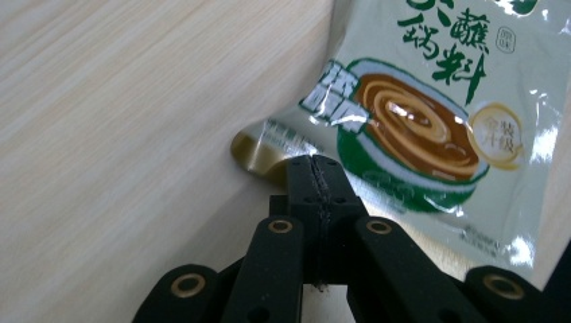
**Question:** Compute the depth of the pouch @ <432, 113> in camera coordinates. (Unit: centimetres) Leave out the unit.
**Answer:** 13.1

**Question:** Is the distance from the camera to the spot at pixel <288, 256> smaller than the distance from the camera to the spot at pixel <81, 97>?
**Answer:** Yep.

**Question:** If you stretched a string from the spot at pixel <81, 97> straight to the pouch @ <432, 113>, how long would it be in centimetres? Leave out the unit.
**Answer:** 15.2

**Question:** What's the length of the vector from the spot at pixel <159, 120> to the spot at pixel <151, 49> in centimetres? Leave out the unit.
**Answer:** 3.4

**Question:** Give me the depth of the spot at pixel <159, 120>. (Unit: centimetres) Leave out the unit.
**Answer:** 12.1

**Question:** Compared with the spot at pixel <62, 280>, is the spot at pixel <473, 63> farther from the camera?
**Answer:** Yep.

**Question:** What is the depth value of the spot at pixel <151, 49> in centimetres? Leave out the unit.
**Answer:** 12.9

**Question:** Can you tell how far the spot at pixel <379, 98> is from the camera in centimetres? Leave out the unit.
**Answer:** 13.0

